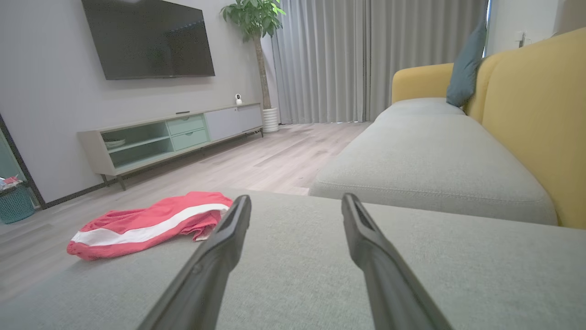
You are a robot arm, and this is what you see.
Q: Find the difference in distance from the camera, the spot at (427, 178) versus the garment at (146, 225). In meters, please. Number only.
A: 0.12
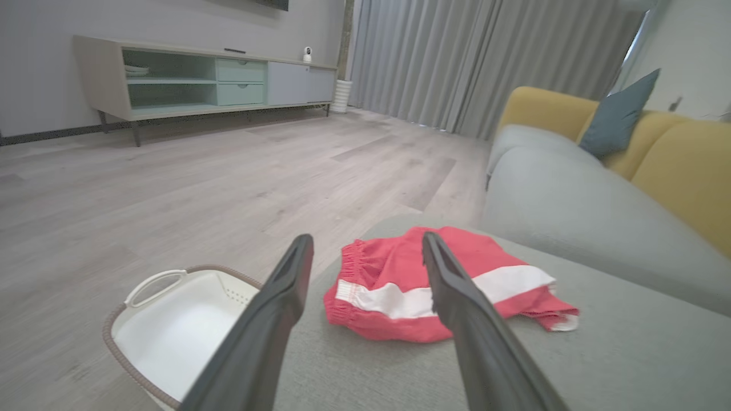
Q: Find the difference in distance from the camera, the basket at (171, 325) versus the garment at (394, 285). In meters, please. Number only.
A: 0.23
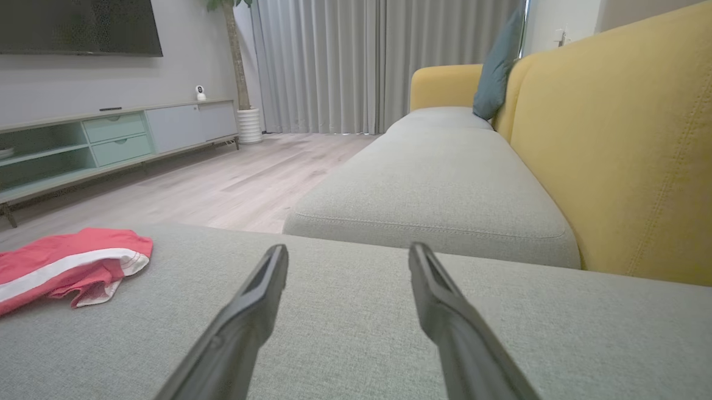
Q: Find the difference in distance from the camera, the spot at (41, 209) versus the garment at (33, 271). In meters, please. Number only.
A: 1.40
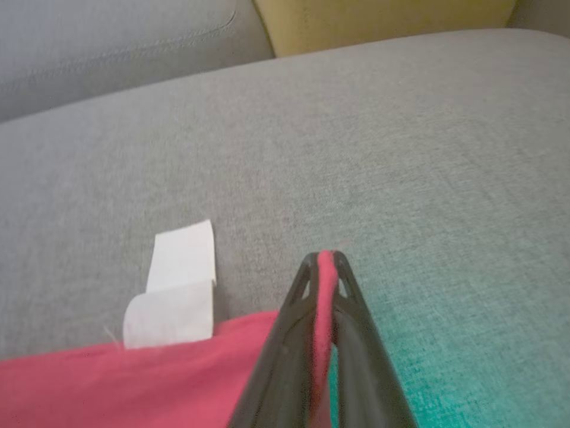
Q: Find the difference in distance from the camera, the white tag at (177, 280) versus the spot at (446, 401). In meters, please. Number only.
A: 0.04
